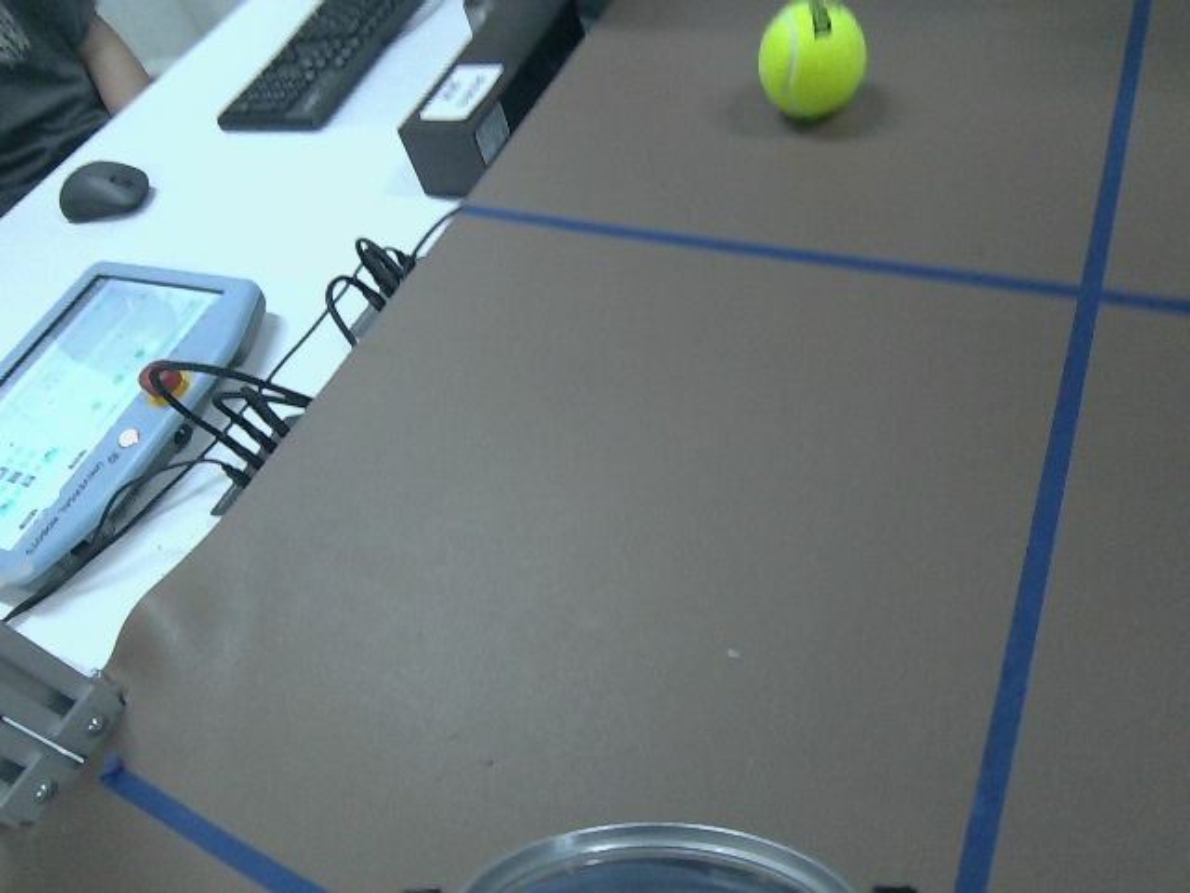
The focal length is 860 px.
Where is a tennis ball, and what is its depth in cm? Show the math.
Position in the image: (811, 47)
Edge pixels: (759, 59), (865, 59)
Size in the image = 865 - 759 = 106 px
Actual size ≈ 6.7 cm
Distance = focal length · actual size / size in the image = 860 · 6.7 / 106 = 54.4 cm
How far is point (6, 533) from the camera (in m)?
0.621
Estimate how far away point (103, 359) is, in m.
0.723
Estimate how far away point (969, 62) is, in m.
0.589
